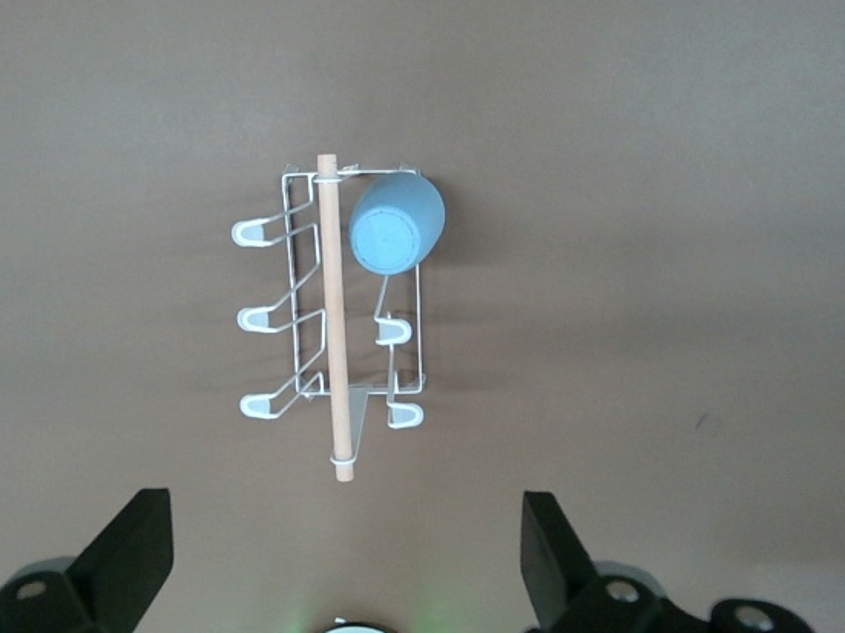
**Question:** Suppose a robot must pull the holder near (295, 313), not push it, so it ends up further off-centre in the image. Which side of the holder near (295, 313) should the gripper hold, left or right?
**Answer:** left

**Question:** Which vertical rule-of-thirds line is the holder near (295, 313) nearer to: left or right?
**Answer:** left

